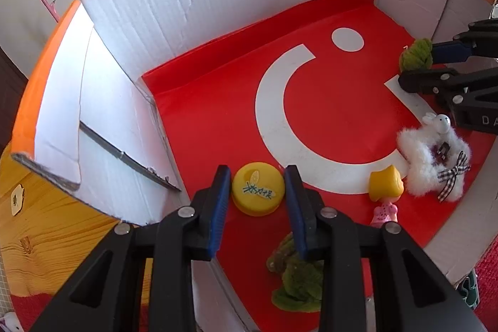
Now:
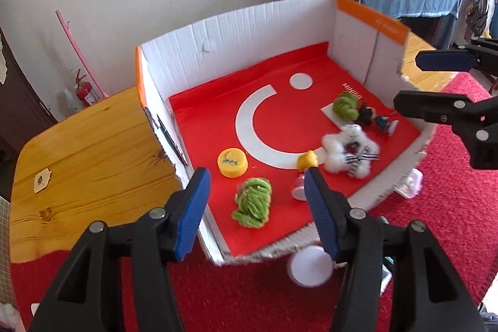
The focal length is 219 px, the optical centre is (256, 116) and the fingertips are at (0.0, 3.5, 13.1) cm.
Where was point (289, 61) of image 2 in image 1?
[327, 10]
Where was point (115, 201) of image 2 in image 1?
[92, 238]
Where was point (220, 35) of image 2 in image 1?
out of view
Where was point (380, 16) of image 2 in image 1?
out of view
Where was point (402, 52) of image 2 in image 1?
[489, 11]
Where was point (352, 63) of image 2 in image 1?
[411, 19]
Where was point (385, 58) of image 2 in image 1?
[462, 17]
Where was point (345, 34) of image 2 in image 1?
out of view
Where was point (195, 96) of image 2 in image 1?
[186, 67]
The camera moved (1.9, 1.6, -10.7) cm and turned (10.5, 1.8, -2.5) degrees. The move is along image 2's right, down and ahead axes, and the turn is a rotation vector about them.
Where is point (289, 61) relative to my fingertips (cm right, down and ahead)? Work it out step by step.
Match in image 1: (327, 10)
Lens distortion: too large to triangulate
Depth: about 31.7 cm
Right of the camera: about 4.9 cm
Down from the camera: about -8.2 cm
Offset = (right, down, depth) - fingertips = (4.9, -8.2, 31.7) - (0.0, 3.5, 13.1) = (4.9, -11.7, 18.6) cm
If I closed now, would that point be between the fingertips? no
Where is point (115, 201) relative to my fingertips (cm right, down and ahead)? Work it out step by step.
Match in image 1: (92, 238)
Lens distortion: too large to triangulate
Depth: about 20.3 cm
Right of the camera: about -16.5 cm
Down from the camera: about 9.9 cm
Offset = (right, down, depth) - fingertips = (-16.5, 9.9, 20.3) - (0.0, 3.5, 13.1) = (-16.5, 6.4, 7.2) cm
If I closed now, would that point be between the fingertips? no
